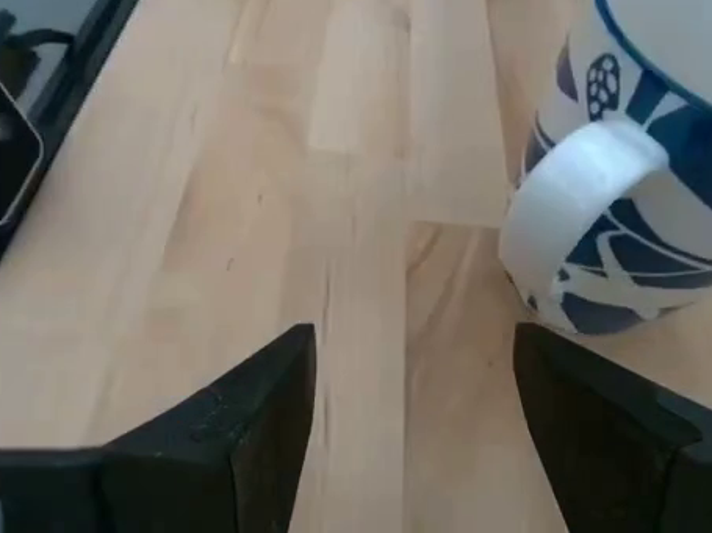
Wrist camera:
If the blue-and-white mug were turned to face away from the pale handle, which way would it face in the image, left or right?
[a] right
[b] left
[a]
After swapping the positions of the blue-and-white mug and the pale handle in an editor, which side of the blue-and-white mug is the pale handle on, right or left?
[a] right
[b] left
[a]
